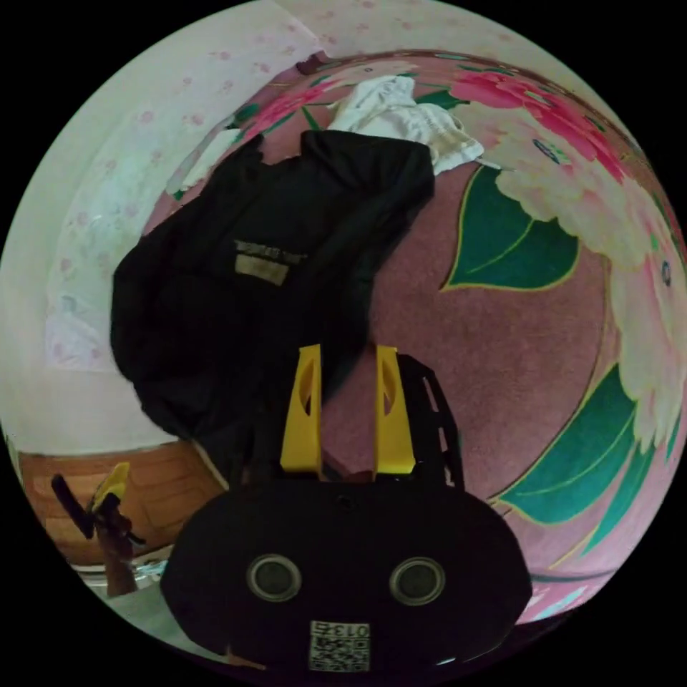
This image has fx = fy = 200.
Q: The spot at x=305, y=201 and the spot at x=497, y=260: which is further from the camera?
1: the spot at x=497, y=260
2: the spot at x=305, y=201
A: 2: the spot at x=305, y=201
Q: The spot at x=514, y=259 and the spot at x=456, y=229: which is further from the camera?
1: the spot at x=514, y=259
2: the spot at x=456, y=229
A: 2: the spot at x=456, y=229
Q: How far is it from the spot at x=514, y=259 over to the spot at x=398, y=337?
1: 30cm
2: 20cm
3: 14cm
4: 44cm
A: 3: 14cm
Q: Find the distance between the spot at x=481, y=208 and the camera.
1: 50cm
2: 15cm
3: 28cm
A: 2: 15cm
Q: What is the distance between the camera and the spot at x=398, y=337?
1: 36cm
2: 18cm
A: 2: 18cm
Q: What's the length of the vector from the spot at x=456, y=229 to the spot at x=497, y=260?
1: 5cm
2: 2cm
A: 1: 5cm
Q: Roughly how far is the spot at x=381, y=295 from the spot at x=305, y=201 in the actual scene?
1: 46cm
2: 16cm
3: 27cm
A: 2: 16cm
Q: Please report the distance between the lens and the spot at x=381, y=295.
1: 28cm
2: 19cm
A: 2: 19cm
